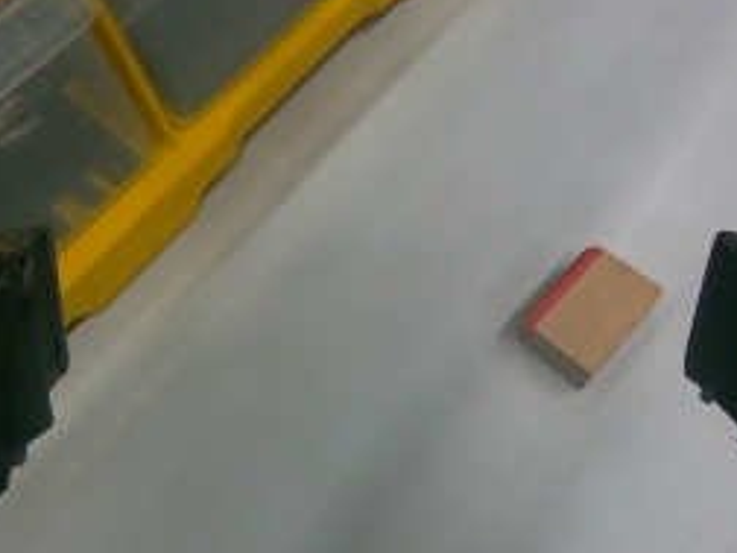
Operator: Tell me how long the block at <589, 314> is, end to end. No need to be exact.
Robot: 4 cm
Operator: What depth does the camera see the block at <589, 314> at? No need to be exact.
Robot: 18 cm
